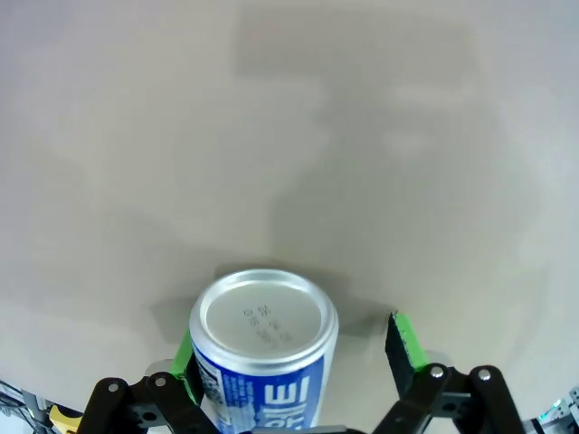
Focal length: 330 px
the blue can seen at (263,362) depth (from camera): 3 in
the bare grey-brown desk seen at (290,135) distance to camera: 4 in
direct distance the bare grey-brown desk seen at (290,135)–the blue can seen at (263,362): 3 in
the point at (43,88) camera range: 3 in
lens-to-point at (246,372) distance: 3 in
real distance the point at (246,372) to the point at (412,42): 4 in
the point at (412,42) z-depth: 3 in
